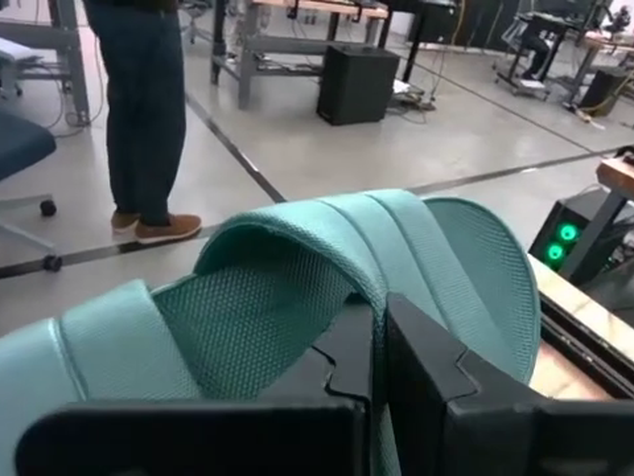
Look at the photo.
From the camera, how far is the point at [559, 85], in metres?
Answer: 5.30 m.
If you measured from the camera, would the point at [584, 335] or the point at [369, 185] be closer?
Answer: The point at [584, 335].
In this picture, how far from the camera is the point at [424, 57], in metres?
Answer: 5.24 m.
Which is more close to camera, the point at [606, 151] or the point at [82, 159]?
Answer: The point at [82, 159].
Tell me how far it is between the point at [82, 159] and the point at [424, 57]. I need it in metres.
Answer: 4.24 m.
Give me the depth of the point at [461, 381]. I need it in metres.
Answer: 0.06 m.
